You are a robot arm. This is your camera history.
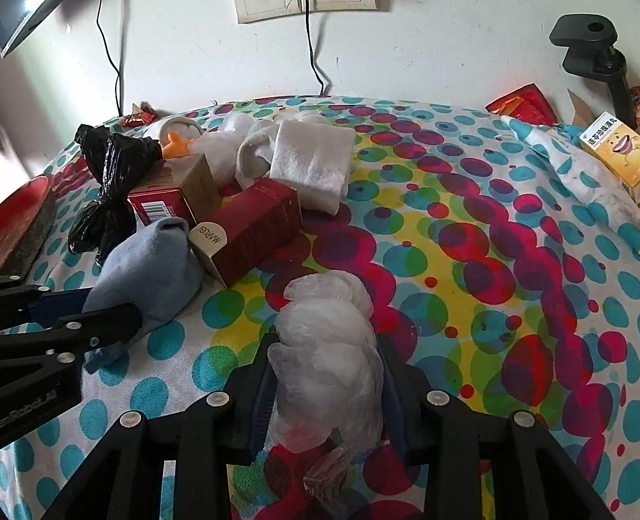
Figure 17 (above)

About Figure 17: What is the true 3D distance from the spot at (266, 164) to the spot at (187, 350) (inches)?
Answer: 4.7
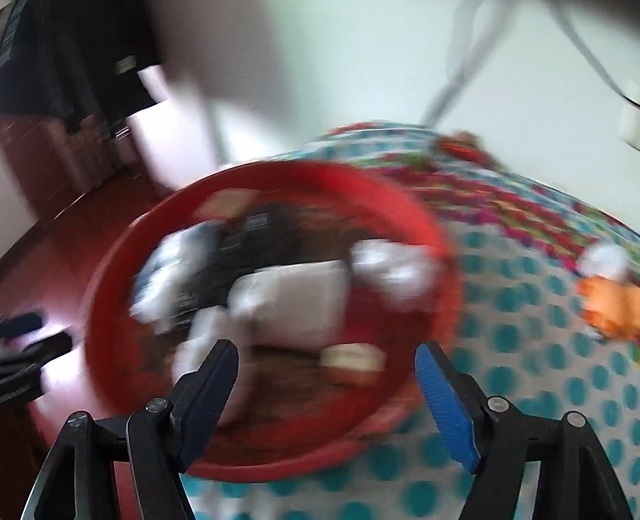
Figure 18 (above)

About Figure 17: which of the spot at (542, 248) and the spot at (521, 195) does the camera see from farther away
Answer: spot at (521, 195)
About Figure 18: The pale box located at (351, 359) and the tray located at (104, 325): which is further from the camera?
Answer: tray
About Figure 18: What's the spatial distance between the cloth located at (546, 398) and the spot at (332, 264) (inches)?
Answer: 7.5
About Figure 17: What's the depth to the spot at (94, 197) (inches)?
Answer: 9.8
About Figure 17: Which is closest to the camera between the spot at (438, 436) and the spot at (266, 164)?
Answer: spot at (438, 436)
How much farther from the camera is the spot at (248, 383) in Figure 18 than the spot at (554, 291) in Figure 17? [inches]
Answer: 2.6
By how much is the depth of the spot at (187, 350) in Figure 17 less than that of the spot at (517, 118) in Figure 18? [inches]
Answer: 6.8
